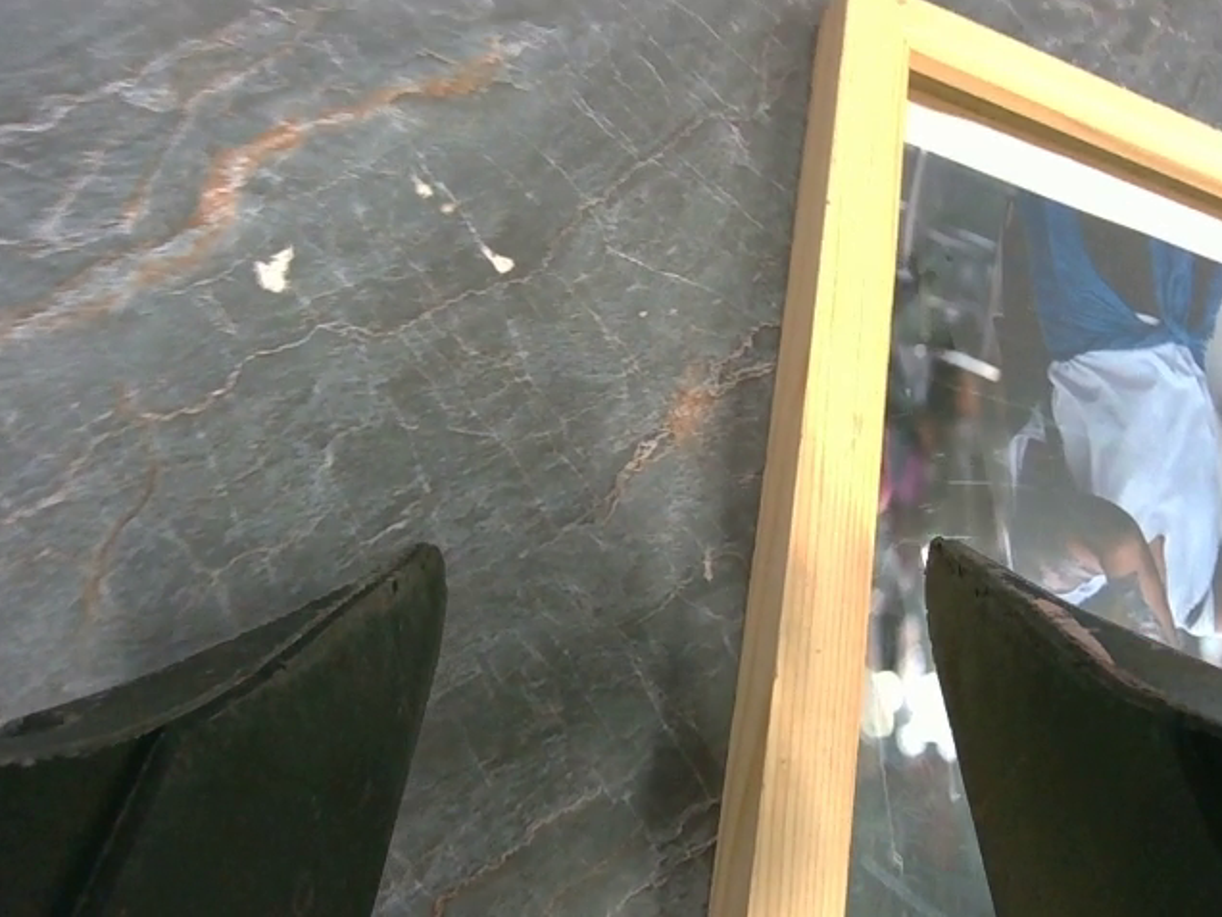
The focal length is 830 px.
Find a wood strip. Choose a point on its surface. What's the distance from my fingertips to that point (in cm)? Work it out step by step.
Where the fingertips would meet: pixel (682, 563), depth ~ 14.9 cm
Wood strip: pixel (796, 719), depth ~ 16.6 cm
Forward = object depth - fingertip depth = 16.6 - 14.9 = 1.7 cm
Right of the fingertips ~ 2.3 cm
Down from the fingertips ~ 3.4 cm
Total distance = sqrt(forward**2 + right**2 + down**2) = sqrt(1.7**2 + 2.3**2 + 3.4**2) = 4.4 cm
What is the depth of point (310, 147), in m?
0.187
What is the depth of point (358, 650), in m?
0.109
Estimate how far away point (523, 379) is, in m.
0.187
